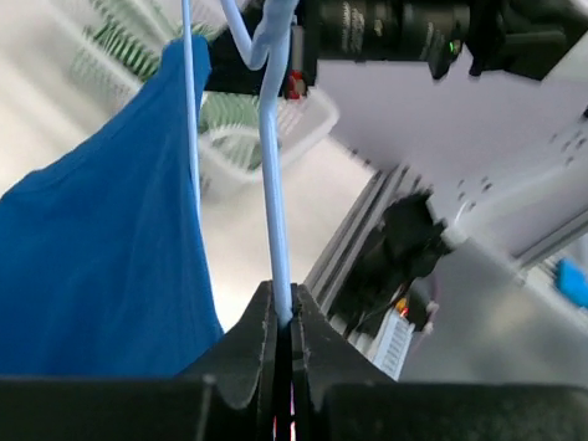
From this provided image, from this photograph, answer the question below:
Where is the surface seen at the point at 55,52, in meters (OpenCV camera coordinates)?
(-0.318, -0.224, 0.643)

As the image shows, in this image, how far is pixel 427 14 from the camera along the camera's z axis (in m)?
0.317

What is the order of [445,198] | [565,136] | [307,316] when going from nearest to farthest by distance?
1. [307,316]
2. [565,136]
3. [445,198]

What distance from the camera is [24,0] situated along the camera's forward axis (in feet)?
2.213

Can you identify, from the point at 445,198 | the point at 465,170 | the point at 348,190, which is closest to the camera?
the point at 445,198

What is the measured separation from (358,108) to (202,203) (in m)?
0.405

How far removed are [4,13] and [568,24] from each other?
668 mm

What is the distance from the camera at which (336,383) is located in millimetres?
72

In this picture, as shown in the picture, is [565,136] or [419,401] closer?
[419,401]

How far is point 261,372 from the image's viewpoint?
7.9 cm

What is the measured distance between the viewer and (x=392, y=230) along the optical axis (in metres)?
0.598

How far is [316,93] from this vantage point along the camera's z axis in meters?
0.705

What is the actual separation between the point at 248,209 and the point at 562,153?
0.378 m

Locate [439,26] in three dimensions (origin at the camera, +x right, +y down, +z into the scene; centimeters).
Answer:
(9.6, -12.8, 32.1)

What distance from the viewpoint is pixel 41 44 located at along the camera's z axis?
2.109 feet

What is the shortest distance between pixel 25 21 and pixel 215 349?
0.722 meters

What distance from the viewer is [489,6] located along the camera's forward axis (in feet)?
1.050

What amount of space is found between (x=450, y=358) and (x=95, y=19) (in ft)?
2.171

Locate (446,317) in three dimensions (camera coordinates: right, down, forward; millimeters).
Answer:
(225, 143, 710)

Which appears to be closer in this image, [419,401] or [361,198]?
[419,401]

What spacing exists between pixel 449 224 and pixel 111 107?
0.440m

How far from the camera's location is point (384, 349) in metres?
0.614

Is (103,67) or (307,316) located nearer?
(307,316)
